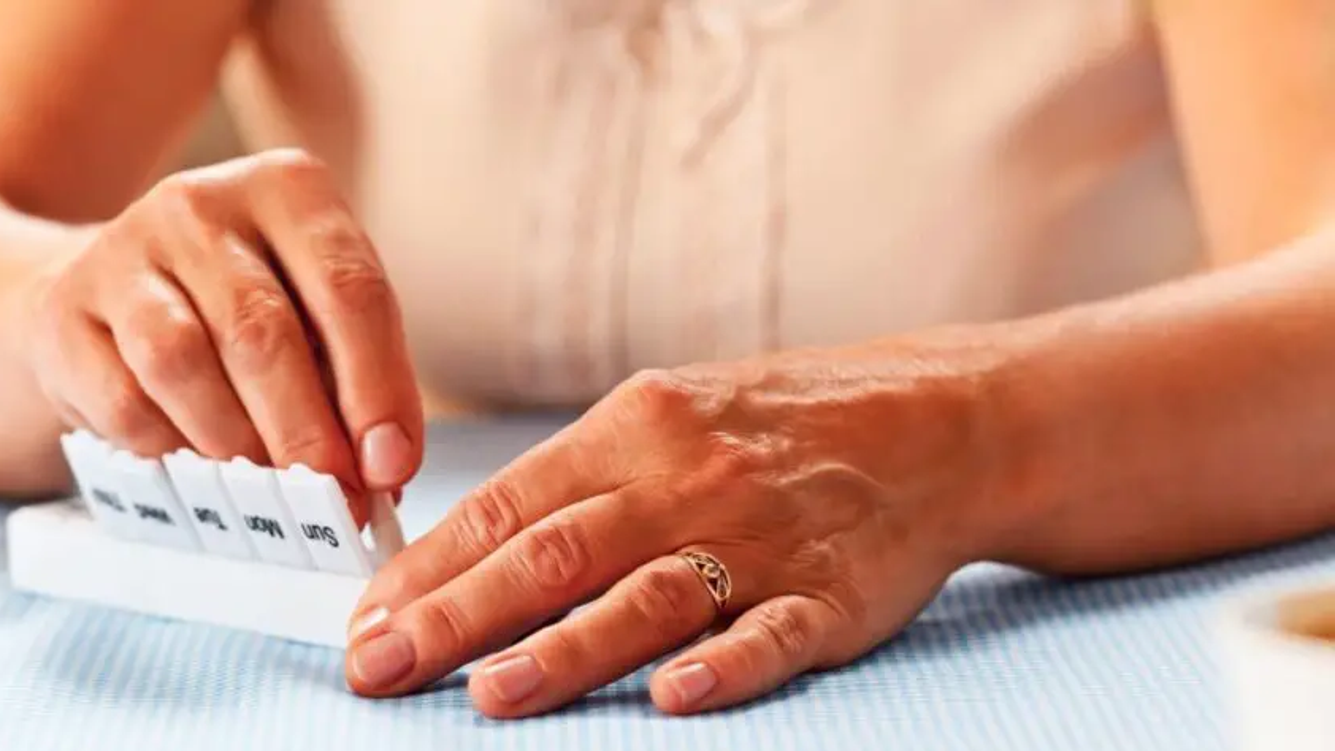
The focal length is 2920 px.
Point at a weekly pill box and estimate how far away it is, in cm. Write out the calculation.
Position in the image: (203, 541)
Opposite edges: (8, 522), (401, 547)
Size in pixels = √((401 - 8)² + (547 - 522)²) = 394 px
Actual size ≈ 10.3 cm
Distance from the camera = focal length × actual size / size in pixels = 2920 × 10.3 / 394 = 76.3 cm
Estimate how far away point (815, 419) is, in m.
0.734
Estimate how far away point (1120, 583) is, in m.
0.762
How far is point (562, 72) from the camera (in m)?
1.016
